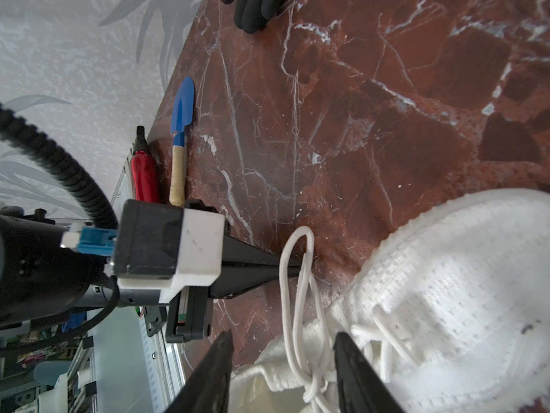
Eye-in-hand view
The blue trowel at column 181, row 117 appears at a camera distance of 40.3cm.
The shoe at column 478, row 287 appears at a camera distance of 11.3cm.
Relative to the camera, the spot at pixel column 439, row 142 sits at a depth of 15.1cm.
The actual distance between the blue trowel at column 181, row 117 and the red bottle at column 144, row 175 is close to 12.0cm.
The camera sees the red bottle at column 144, row 175 at a depth of 43.1cm.
The image puts the spot at pixel column 484, row 270 at a depth of 11.2cm.
The Euclidean distance from the spot at pixel column 161, row 369 to the shoe at column 478, row 287 measures 45.7cm.
From the lens, the spot at pixel column 18, row 185 is about 55.2cm away.
